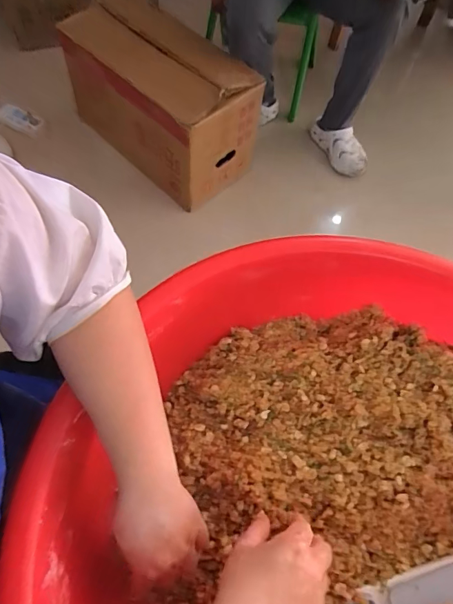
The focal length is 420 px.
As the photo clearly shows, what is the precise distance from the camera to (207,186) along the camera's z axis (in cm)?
130.6

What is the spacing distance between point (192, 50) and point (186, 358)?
109.4 cm

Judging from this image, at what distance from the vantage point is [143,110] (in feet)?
4.039

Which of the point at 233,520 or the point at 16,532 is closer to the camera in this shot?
the point at 16,532

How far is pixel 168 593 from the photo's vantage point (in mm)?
486

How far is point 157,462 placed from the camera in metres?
0.404

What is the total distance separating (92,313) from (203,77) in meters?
1.082

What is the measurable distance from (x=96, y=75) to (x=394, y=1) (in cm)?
86.3

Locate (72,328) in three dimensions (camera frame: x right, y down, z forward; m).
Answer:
(-0.142, 0.025, 0.386)

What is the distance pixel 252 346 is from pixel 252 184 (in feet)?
3.968

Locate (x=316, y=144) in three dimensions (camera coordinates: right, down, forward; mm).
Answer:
(332, -579, 1567)

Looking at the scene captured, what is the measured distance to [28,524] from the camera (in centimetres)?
35.0

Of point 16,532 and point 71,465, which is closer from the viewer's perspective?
point 16,532

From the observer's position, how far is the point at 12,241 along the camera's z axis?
296mm

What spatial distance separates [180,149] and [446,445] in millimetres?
1023

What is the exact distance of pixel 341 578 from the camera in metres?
0.470

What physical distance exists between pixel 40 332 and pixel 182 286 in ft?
0.556

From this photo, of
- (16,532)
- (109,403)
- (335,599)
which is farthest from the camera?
(335,599)

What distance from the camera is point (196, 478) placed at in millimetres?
508

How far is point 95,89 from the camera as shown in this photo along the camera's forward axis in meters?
1.370

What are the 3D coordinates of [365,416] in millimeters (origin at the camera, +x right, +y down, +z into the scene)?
(165, 136, 509)

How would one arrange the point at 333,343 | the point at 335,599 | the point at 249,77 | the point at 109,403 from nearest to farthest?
the point at 109,403 → the point at 335,599 → the point at 333,343 → the point at 249,77
